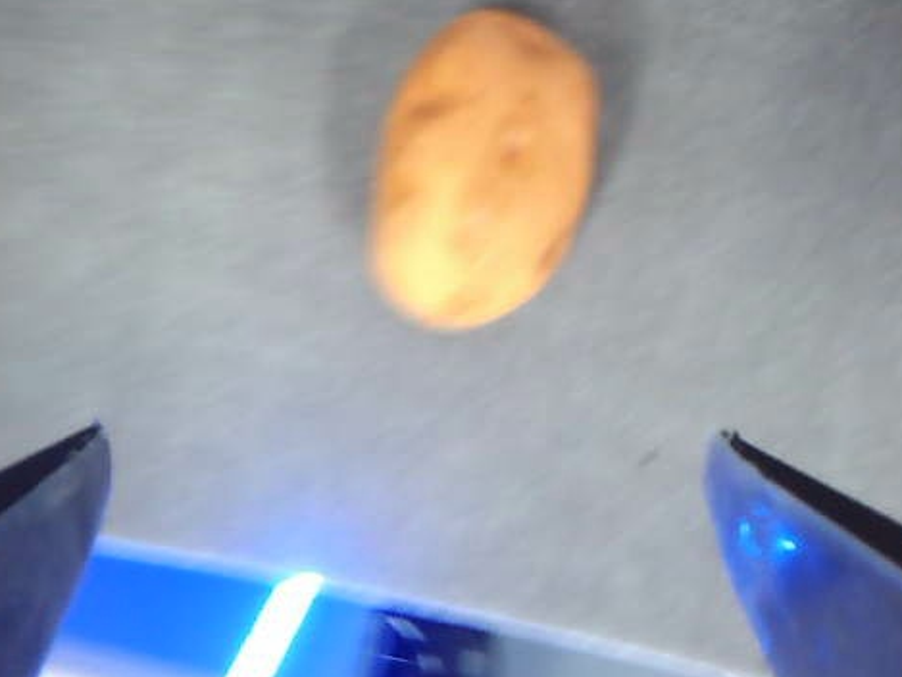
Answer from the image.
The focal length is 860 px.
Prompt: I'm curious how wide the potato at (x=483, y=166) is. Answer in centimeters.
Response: about 6.6 centimeters

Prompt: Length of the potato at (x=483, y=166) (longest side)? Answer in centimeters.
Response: about 9.7 centimeters

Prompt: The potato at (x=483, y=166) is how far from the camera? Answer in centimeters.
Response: about 25.2 centimeters

